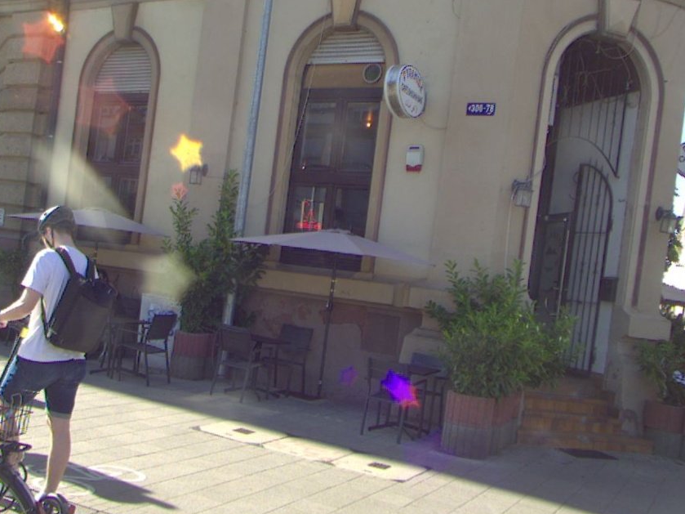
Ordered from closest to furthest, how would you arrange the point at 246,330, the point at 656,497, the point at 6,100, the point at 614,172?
the point at 656,497 → the point at 246,330 → the point at 614,172 → the point at 6,100

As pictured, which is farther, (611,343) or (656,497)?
(611,343)

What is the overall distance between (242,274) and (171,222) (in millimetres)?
1909

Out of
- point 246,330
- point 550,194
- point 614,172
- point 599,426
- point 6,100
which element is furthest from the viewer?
point 6,100

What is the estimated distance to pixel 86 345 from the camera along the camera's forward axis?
4505 mm

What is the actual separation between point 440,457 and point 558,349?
6.85 ft

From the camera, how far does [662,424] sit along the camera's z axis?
10.4m

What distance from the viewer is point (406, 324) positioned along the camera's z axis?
10538mm

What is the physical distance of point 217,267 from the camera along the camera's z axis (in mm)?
10929

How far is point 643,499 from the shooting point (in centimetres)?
774

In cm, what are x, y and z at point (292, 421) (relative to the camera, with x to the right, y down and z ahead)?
(-57, 177, 896)

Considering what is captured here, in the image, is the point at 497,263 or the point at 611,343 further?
the point at 611,343

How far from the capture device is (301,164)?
1190cm

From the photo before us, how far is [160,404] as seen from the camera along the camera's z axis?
8.86 meters

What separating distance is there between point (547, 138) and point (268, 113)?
3.90 m

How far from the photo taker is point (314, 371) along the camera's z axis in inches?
434

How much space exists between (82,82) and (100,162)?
1.43m

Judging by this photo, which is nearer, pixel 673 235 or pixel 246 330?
pixel 246 330

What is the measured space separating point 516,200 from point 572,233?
1.84 metres

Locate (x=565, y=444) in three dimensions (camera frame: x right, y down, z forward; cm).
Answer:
(262, 215, 983)

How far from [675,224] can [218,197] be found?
617cm

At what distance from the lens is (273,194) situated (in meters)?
11.5

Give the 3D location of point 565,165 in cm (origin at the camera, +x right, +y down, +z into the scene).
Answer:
(323, -128, 1226)
